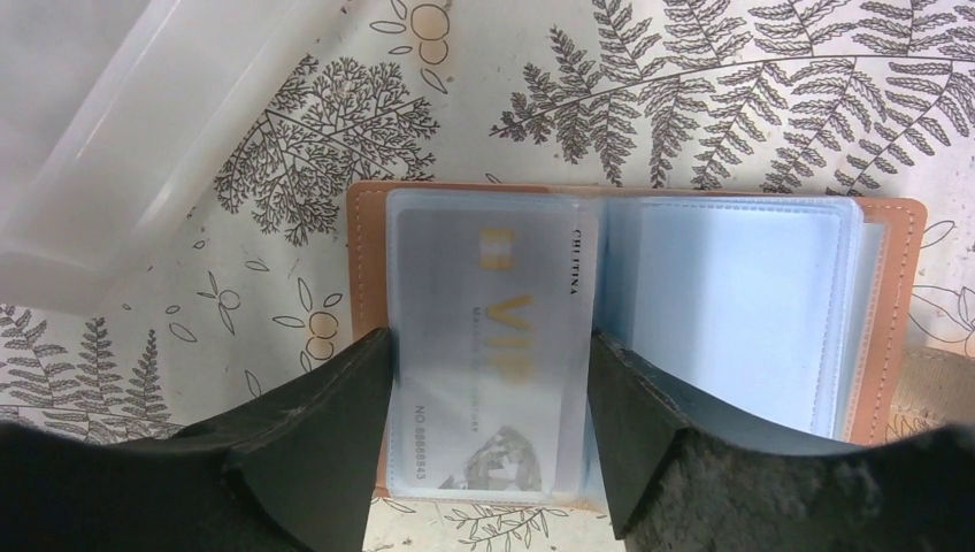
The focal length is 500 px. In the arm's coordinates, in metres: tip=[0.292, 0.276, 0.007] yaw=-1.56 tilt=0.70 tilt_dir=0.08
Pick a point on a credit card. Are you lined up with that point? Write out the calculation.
Credit card: pixel (492, 252)
Spot straight below the gripper: (489, 342)
Error right in the image ≈ 0.002 m
Error up in the image ≈ 0.029 m
Image right, in the arm's axes = (cos(yaw), sin(yaw)) = (cos(-1.56), sin(-1.56)) = (0.011, -1.000)
Image up, in the arm's axes = (-sin(yaw), cos(yaw)) = (1.000, 0.011)
Move = error right × image right + error up × image up = 0.002 × (0.011, -1.000) + 0.029 × (1.000, 0.011) = (0.029, -0.002) m
Goal = tip + move = (0.292, 0.276) + (0.029, -0.002) = (0.321, 0.274) m
Length of the move = √(0.029² + (-0.002)²) = 0.029 m
Lined up (within 0.02 m)? 0.029 ≥ 0.02, so no
